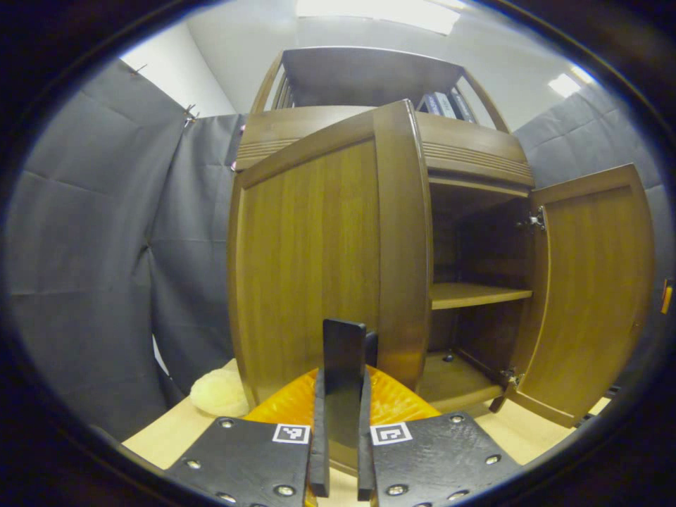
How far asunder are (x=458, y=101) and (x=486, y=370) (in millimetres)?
941

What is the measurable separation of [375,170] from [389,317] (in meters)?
0.13

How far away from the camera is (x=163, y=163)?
0.80 m

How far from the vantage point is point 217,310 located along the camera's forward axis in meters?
0.85

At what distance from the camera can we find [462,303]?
0.34 m

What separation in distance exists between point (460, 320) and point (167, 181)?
1.46 meters

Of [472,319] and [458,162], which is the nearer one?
[458,162]

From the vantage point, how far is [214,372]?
503 millimetres

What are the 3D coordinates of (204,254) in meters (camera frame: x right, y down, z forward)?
(-0.589, 0.004, 0.873)

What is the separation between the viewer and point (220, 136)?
38.06 inches

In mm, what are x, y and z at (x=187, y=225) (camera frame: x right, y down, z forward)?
(-688, -146, 863)

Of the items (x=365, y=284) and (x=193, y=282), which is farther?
(x=193, y=282)

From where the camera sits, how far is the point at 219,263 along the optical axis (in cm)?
88.7

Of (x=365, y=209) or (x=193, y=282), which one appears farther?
(x=193, y=282)

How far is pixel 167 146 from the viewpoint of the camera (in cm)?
80.3

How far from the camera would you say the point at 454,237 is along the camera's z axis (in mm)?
688

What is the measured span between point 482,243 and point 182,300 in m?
1.17

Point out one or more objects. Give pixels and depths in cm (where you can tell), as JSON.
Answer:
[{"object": "cabinet", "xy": [473, 158], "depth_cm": 34.8}, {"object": "booth cloth", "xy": [91, 268]}]
